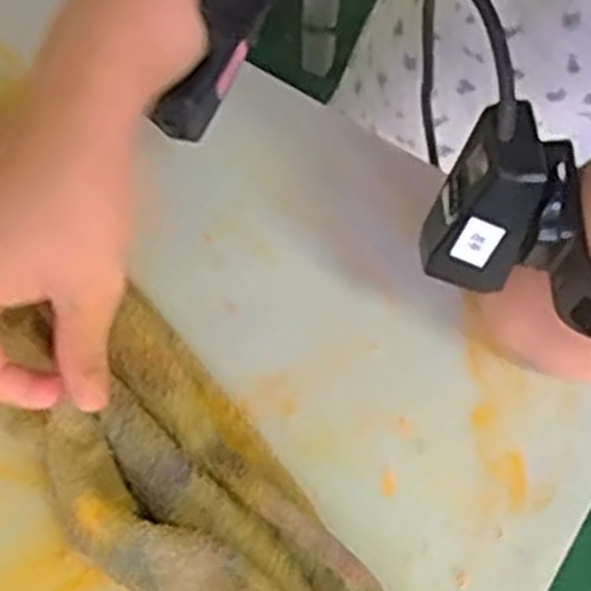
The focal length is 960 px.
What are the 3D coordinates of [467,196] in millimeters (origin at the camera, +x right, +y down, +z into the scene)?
(57, -33, 327)

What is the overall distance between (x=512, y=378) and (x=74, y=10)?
239 millimetres

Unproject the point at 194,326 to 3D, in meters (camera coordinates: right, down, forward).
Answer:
(-0.045, 0.014, 0.427)

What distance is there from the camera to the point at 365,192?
1.573 feet

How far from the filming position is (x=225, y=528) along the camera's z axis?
37.1 cm

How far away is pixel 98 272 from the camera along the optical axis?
13.34 inches

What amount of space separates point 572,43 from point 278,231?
20.9cm

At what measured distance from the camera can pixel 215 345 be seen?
0.424 metres

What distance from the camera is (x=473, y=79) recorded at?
61.6cm

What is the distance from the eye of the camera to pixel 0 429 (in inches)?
15.81

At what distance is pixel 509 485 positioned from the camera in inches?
16.28

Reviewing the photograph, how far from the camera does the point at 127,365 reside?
406mm

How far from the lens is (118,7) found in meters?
0.332

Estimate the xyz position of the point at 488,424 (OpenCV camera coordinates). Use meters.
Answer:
(0.084, 0.057, 0.423)

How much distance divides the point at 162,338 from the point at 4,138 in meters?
0.118

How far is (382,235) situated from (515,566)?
162 millimetres

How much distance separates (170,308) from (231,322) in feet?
0.090

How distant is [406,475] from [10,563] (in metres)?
0.170
